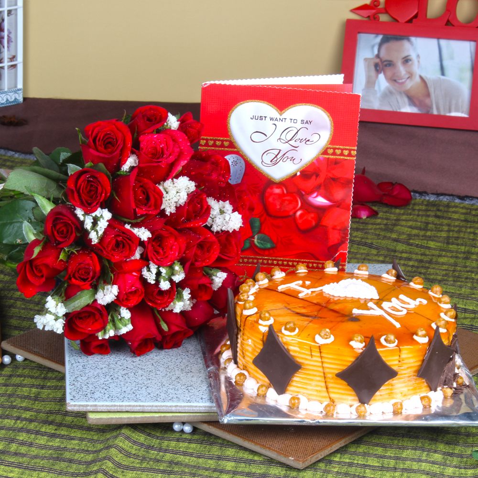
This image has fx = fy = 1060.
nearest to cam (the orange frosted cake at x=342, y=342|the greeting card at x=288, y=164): The orange frosted cake.
